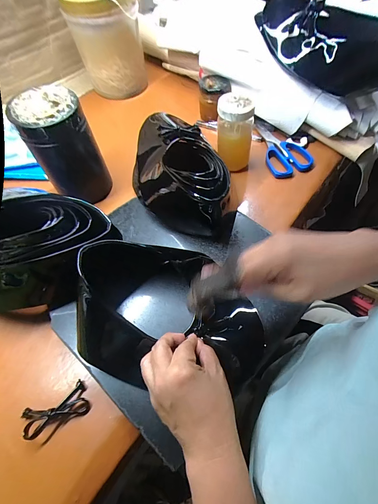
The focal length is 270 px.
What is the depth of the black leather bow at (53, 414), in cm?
31.2
